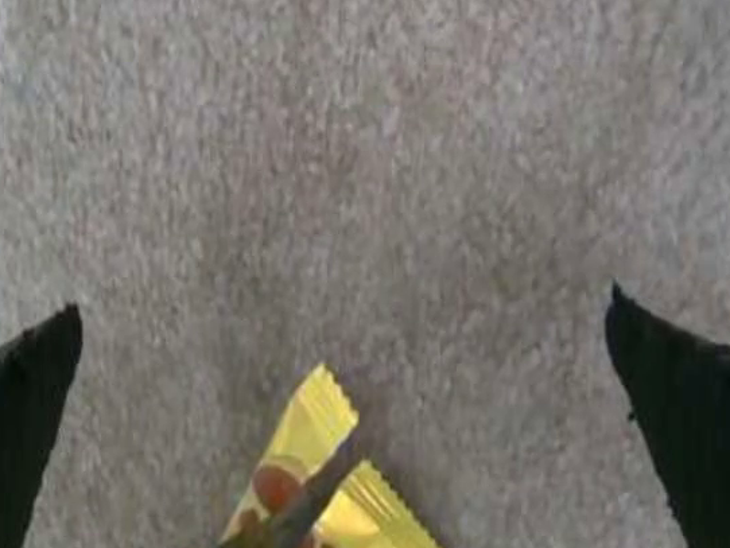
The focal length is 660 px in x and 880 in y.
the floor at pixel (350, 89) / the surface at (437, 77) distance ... 19 mm
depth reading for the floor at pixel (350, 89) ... 149 mm
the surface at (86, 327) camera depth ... 175 mm
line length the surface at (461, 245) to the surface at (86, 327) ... 103 mm
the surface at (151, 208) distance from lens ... 164 mm
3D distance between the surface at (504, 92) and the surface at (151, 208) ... 87 mm
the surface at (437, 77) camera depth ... 146 mm
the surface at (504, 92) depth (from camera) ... 144 mm
